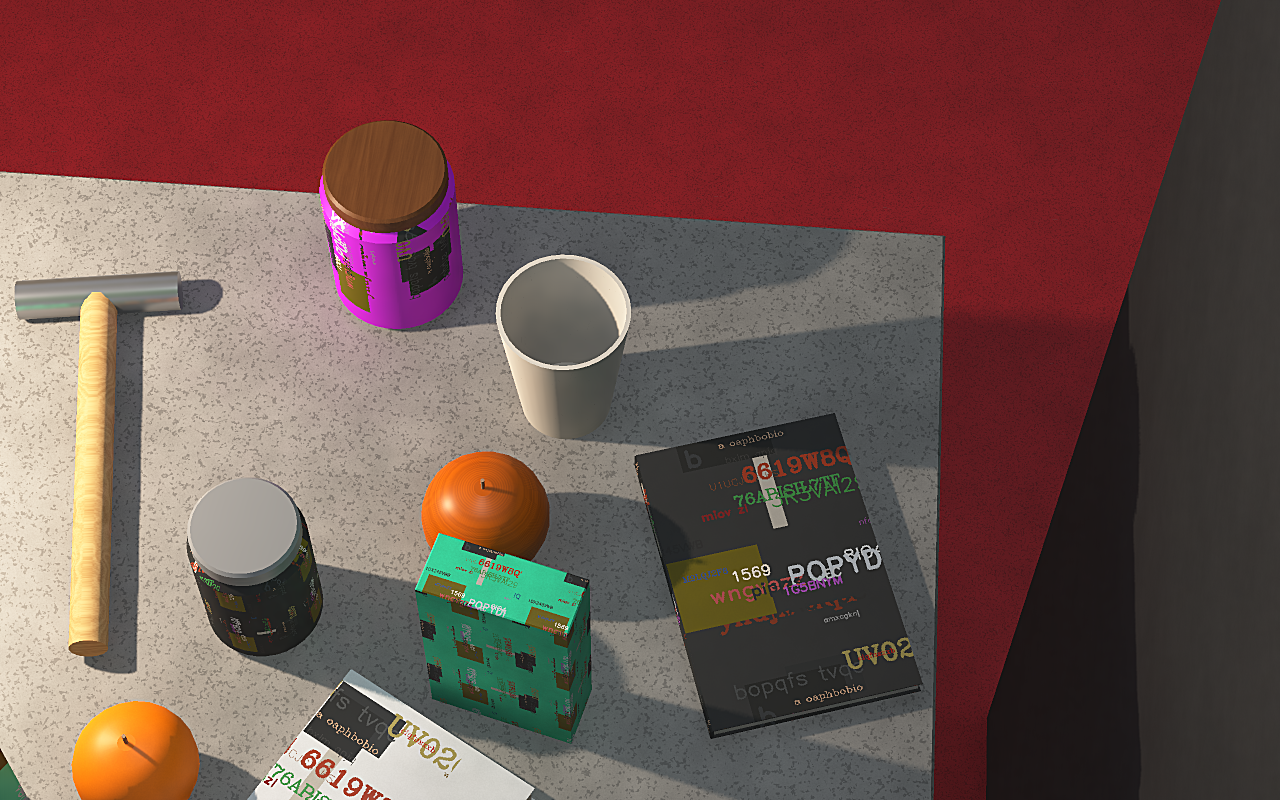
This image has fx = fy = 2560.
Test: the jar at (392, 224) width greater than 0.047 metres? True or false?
true

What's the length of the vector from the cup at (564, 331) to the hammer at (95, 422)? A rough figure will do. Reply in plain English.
The segment joining the cup at (564, 331) and the hammer at (95, 422) has a length of 0.3 metres.

